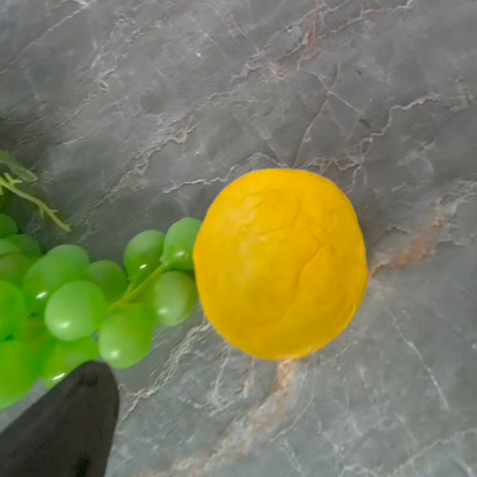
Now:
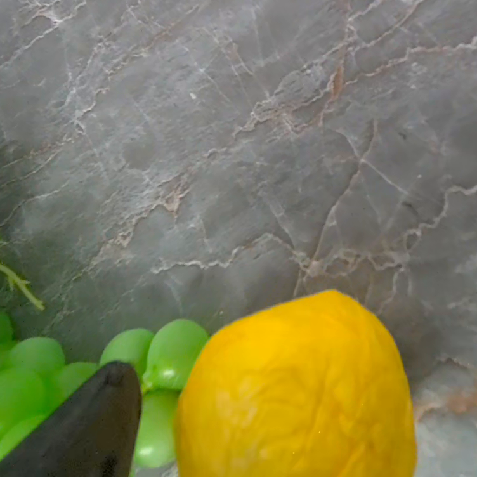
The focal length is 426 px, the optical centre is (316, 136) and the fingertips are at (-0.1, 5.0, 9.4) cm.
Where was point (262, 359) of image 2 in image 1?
[259, 187]
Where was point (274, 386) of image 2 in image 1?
[267, 200]
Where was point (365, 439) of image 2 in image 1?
[328, 243]
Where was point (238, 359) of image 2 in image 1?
[243, 188]
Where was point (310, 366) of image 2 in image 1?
[291, 192]
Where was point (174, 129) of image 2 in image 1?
[183, 80]
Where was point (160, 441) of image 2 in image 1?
[175, 302]
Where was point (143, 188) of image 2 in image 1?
[157, 128]
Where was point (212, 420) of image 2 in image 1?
[225, 226]
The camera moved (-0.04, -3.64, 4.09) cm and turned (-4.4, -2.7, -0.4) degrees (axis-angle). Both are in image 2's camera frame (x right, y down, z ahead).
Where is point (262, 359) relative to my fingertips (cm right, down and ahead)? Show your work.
Match in image 1: (259, 187)
Lens distortion: small
Corrected for the turn = (259, 187) rotated by (4.4, 2.7, 0.4) degrees = (279, 154)
Shift in y = 154 - 359 = -205 px
Pixels from centre = 154 - 136 = 18 px
Depth = (focal length * move down - pixels from centre * move ahead) / shift = (426 * (-3.64) - 18 * 4.09) / (-205) = (-1550.64 - 73.62) / (-205) = -1624.26 / (-205) = 7.9 cm
Right of the camera ~ -1.0 cm
Down from the camera ~ 3.9 cm
Offset = (right, down, depth) - fingertips = (-1.0, 3.9, 7.9) - (-0.1, 5.0, 9.4) = (-0.9, -1.1, -1.5) cm
Is that point where the fingertips would close? maybe
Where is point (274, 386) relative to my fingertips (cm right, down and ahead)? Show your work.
Match in image 1: (267, 200)
Lens distortion: small
Corrected for the turn = (267, 200) rotated by (4.4, 2.7, 0.4) degrees = (287, 166)
Shift in y = 166 - 386 = -220 px
Pixels from centre = 166 - 136 = 30 px
Depth = (focal length * move down - pixels from centre * move ahead) / shift = (426 * (-3.64) - 30 * 4.09) / (-220) = (-1550.64 - 122.7) / (-220) = -1673.34 / (-220) = 7.6 cm
Right of the camera ~ -0.8 cm
Down from the camera ~ 4.2 cm
Offset = (right, down, depth) - fingertips = (-0.8, 4.2, 7.6) - (-0.1, 5.0, 9.4) = (-0.7, -0.8, -1.8) cm
Is that point where the fingertips would close? maybe
